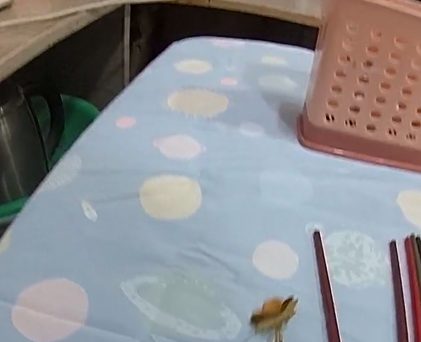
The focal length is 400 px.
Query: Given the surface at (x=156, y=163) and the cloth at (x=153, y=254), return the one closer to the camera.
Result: The cloth at (x=153, y=254)
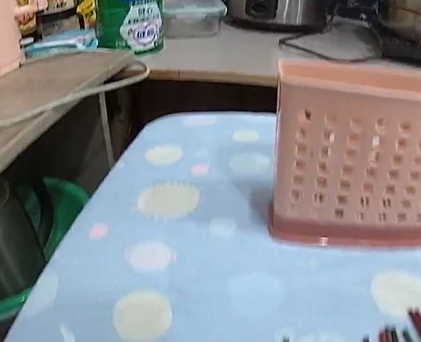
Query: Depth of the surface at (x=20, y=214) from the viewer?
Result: 57.9 cm
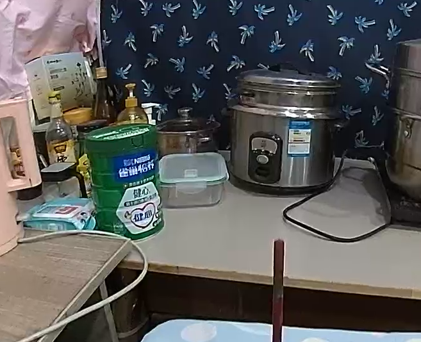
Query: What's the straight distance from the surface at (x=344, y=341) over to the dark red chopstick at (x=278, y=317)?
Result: 26.7 cm
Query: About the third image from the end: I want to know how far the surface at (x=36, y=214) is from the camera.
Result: 26.9 cm
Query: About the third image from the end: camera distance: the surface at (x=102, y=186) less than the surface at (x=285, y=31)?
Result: Yes
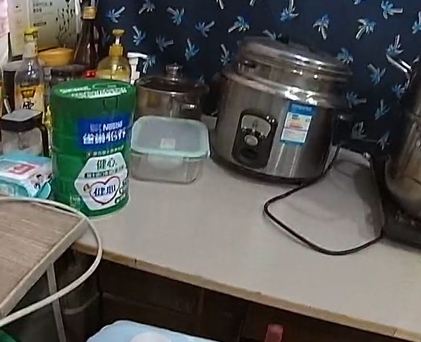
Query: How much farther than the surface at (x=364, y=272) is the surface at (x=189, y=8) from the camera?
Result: 43.3 cm
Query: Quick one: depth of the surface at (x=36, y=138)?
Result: 71.0 cm
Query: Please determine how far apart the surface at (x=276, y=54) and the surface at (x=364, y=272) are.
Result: 40.4 cm
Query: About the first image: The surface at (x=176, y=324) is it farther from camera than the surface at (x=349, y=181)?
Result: No
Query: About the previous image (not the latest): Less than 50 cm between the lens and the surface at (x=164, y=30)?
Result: No
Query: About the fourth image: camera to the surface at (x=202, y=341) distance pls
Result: 44.2 cm
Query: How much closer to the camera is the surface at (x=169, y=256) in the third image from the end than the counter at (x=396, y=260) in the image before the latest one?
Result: 25.7 cm
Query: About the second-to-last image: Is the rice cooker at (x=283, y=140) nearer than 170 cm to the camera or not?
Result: Yes
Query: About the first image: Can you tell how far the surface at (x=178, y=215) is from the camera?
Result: 27.2 cm
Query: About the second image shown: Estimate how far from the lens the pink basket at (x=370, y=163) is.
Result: 28.6 cm
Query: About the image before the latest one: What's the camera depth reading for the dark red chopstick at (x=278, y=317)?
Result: 25.6 cm
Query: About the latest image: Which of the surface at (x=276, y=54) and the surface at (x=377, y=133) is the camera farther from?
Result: The surface at (x=377, y=133)
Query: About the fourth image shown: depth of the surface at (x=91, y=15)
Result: 86.8 cm
